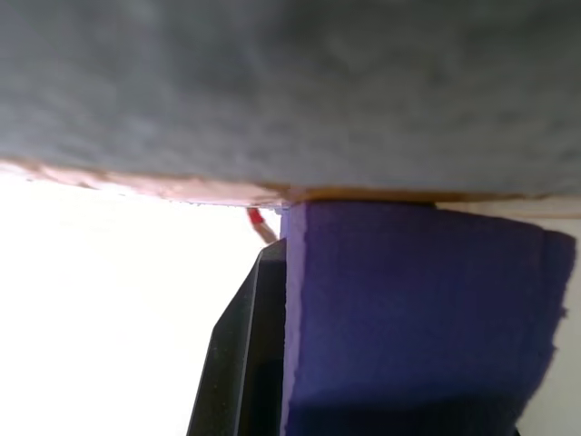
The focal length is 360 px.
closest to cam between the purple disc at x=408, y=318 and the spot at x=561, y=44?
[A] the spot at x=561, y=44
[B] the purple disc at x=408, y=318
[A]
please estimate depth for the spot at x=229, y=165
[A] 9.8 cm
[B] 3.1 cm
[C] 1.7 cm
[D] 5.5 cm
[D]
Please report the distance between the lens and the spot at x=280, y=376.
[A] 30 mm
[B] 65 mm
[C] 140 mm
[B]
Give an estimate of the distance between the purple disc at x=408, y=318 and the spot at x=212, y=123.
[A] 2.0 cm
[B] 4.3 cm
[B]
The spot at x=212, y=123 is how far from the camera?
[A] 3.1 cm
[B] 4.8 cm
[B]
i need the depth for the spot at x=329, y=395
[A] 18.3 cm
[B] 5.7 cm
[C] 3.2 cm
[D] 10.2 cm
[B]
